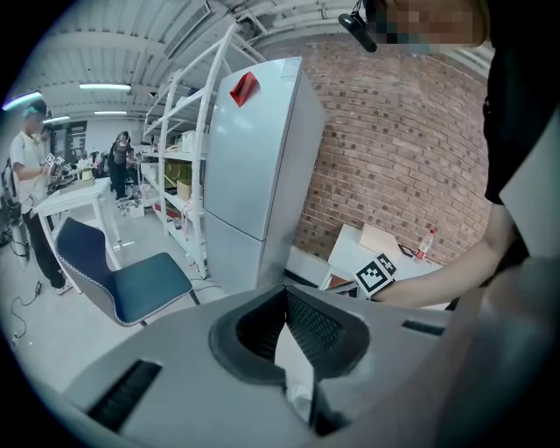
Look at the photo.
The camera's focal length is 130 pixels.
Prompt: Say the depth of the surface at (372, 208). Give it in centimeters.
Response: 87.3 centimeters

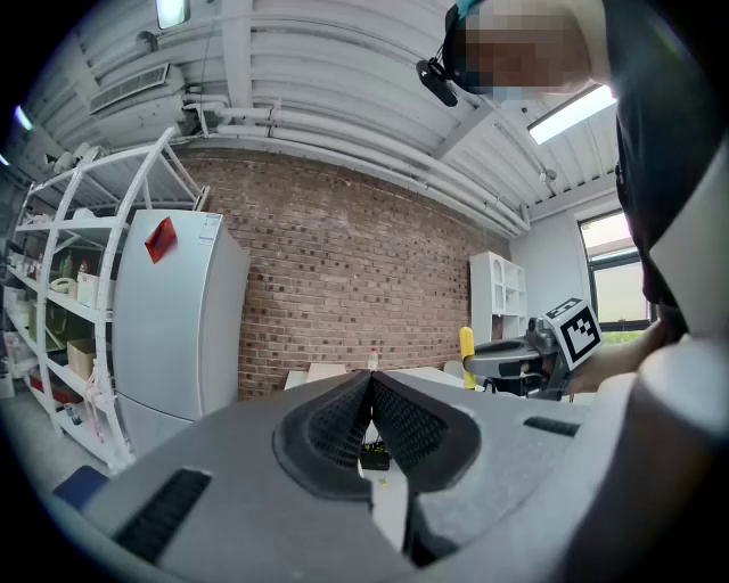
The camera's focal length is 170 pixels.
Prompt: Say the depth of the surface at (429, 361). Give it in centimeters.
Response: 153.8 centimeters

